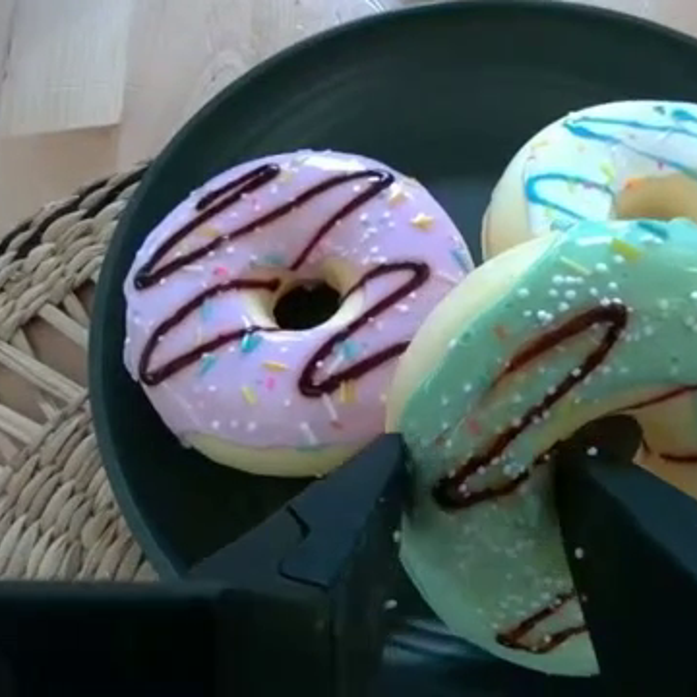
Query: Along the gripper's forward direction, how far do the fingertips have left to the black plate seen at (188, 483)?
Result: Something like 2.5 centimetres.
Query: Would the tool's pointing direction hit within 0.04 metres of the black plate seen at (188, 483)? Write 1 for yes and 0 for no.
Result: 0
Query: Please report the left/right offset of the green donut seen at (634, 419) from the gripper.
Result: That's 2.2 centimetres right.
